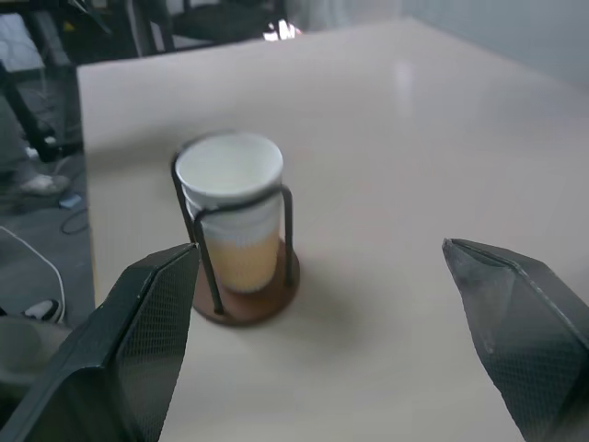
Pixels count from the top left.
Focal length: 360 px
> Which is farther away in this picture, the point at (486, 269) or the point at (574, 325)?
The point at (486, 269)
> Which is at a greater distance from the camera, the point at (407, 29) or the point at (179, 273)?
The point at (407, 29)
> Give me the depth of the point at (269, 301). In centimetres, please.
Roughly 31 cm
> Estimate how far from the lens the point at (478, 259) is. In centimetres, please.
Roughly 9 cm
> i need the depth for the point at (249, 298)
In centimetres, please.
Roughly 31 cm
> Roughly how far is the point at (486, 269) from the point at (179, 273) in the actual scene? In centimetres, please.
Roughly 7 cm
